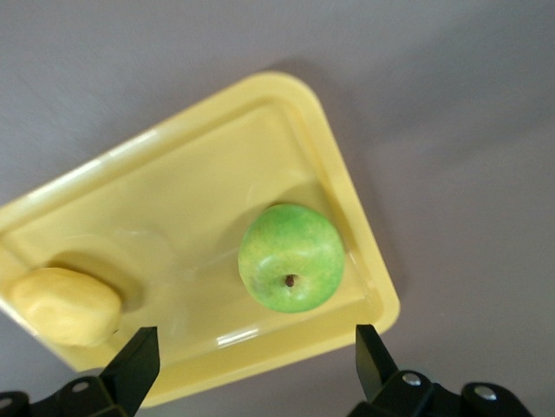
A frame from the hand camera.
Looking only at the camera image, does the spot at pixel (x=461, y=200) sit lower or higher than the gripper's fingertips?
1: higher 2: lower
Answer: 1: higher
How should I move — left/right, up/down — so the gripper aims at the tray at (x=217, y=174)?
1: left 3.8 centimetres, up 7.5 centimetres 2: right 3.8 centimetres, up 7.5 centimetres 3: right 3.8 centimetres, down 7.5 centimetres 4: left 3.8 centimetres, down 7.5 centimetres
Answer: 1: left 3.8 centimetres, up 7.5 centimetres
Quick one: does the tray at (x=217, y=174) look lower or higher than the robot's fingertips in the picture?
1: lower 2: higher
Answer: 2: higher
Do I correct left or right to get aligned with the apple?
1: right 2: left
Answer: 1: right
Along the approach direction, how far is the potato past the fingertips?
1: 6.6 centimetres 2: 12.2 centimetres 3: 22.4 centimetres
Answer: 2: 12.2 centimetres
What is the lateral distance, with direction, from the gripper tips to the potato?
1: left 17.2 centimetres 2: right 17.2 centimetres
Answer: 1: left 17.2 centimetres
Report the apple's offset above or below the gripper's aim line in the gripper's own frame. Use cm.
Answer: up 2.0 centimetres
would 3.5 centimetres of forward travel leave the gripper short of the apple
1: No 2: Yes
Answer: 2: Yes
